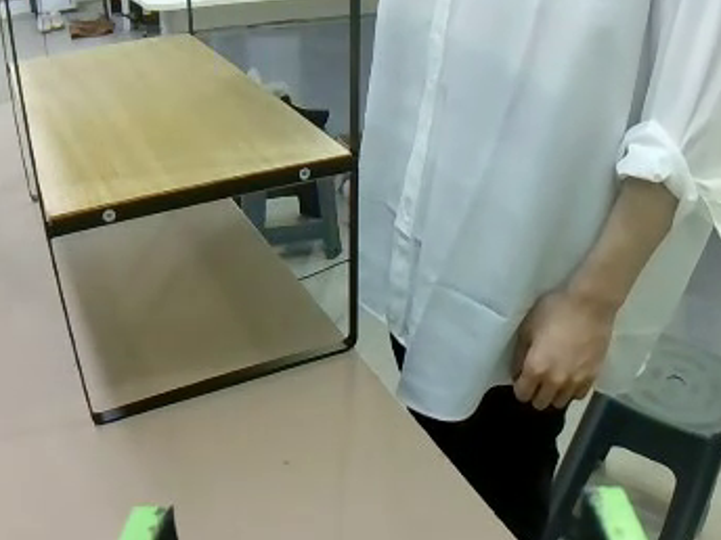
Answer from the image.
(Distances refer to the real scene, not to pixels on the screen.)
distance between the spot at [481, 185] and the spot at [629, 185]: 134 mm.
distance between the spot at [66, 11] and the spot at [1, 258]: 4870 mm.
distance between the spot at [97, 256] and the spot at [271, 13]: 1317 mm.
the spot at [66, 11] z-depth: 4859 mm.
